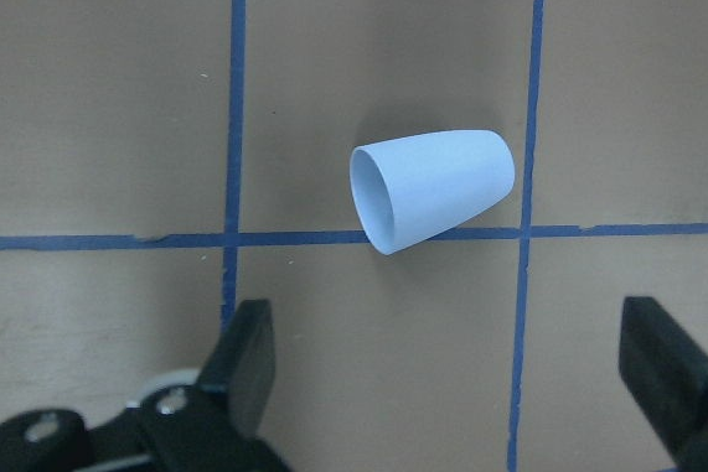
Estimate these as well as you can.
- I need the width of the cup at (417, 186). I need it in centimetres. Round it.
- Around 7 cm.
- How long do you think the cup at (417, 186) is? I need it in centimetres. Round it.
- Around 12 cm.
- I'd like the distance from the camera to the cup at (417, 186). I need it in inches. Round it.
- Around 15 in.
